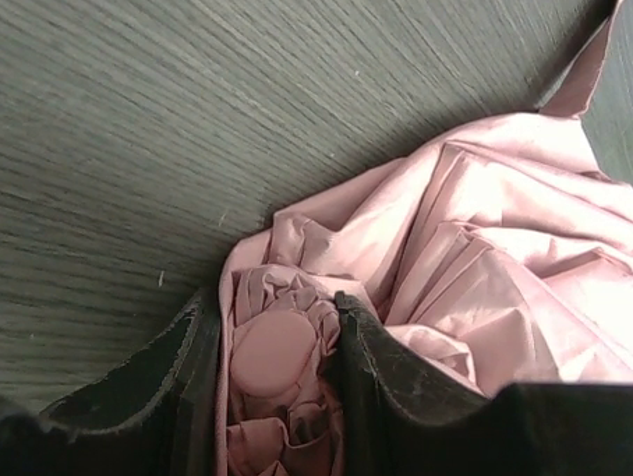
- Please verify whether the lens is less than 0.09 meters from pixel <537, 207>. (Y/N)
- N
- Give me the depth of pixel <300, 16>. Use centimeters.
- ~14.0 centimeters
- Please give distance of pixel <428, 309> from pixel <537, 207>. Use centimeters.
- ~6.9 centimeters
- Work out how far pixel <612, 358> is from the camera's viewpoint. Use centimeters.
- ~18.4 centimeters
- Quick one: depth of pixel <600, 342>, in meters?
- ~0.183 meters
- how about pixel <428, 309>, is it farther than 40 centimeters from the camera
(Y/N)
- N
